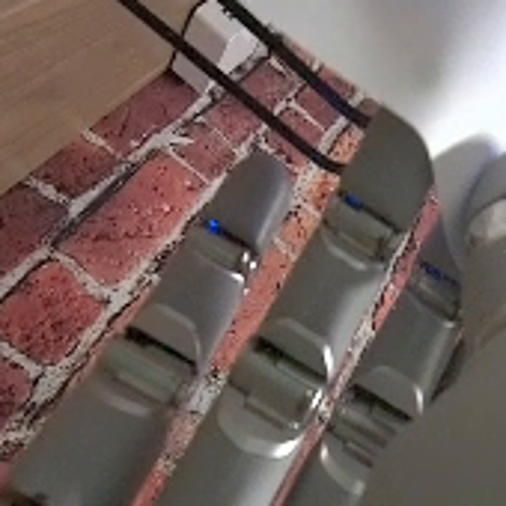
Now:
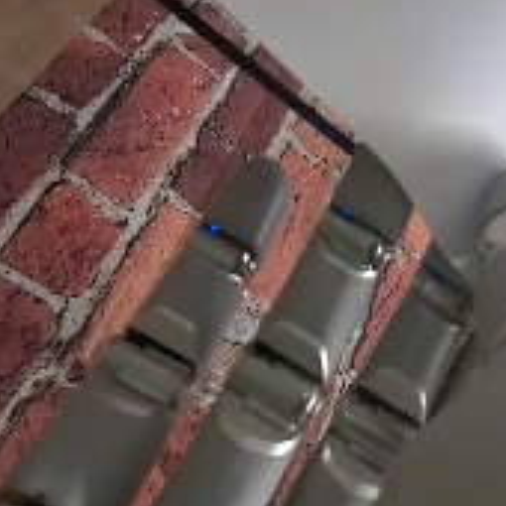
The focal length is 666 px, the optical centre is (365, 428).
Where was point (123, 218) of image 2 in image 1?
[106, 297]
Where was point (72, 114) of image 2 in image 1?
[66, 203]
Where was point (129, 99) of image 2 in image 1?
[121, 194]
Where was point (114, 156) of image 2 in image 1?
[103, 241]
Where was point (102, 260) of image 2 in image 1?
[83, 332]
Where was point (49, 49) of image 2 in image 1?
[48, 144]
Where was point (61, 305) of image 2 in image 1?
[37, 371]
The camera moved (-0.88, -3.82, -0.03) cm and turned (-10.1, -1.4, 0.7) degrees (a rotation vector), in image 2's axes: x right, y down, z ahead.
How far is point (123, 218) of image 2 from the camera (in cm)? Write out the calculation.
Match in image 1: (106, 297)
Lens distortion: small, but non-square pixels can throw off triangulation
Depth by eye ≈ 52.1 cm
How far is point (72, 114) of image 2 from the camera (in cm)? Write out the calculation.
Match in image 1: (66, 203)
Lens distortion: small, but non-square pixels can throw off triangulation
Depth by eye ≈ 53.1 cm
